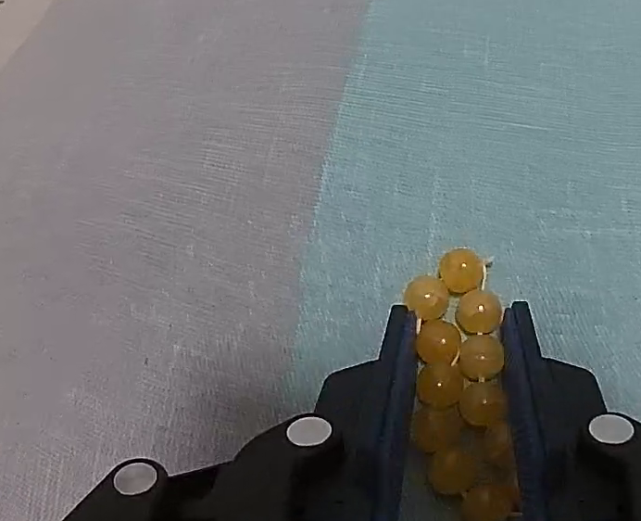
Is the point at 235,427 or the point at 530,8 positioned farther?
the point at 530,8

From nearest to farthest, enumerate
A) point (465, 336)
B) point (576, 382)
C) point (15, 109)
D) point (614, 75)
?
point (576, 382) → point (465, 336) → point (614, 75) → point (15, 109)

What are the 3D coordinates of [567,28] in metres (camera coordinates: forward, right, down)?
(0.156, 0.076, -0.073)

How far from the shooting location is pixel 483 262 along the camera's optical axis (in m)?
0.13

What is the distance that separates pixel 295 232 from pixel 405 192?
2.9cm

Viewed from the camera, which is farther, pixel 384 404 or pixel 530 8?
pixel 530 8

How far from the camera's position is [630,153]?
13.2 cm

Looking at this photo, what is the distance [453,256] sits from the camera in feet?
0.41

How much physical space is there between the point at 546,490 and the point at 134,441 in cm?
9.3

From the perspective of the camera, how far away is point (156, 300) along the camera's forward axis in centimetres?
13.9

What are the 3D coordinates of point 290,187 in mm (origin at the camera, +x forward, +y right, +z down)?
(146, -8, -18)

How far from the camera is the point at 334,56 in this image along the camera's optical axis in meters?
0.17

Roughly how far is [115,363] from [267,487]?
0.251 ft

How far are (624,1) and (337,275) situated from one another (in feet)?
0.44

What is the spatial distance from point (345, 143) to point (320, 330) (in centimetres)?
5.2

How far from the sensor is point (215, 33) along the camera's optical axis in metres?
0.18

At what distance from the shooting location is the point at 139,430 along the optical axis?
0.410ft

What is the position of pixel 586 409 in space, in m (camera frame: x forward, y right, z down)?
(0.080, 0.040, 0.024)

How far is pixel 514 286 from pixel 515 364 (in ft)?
0.11

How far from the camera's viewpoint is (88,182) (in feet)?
0.53

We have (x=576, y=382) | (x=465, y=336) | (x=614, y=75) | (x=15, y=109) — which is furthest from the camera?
(x=15, y=109)

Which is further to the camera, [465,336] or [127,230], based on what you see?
[127,230]

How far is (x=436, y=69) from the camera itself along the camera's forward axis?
15.6 cm
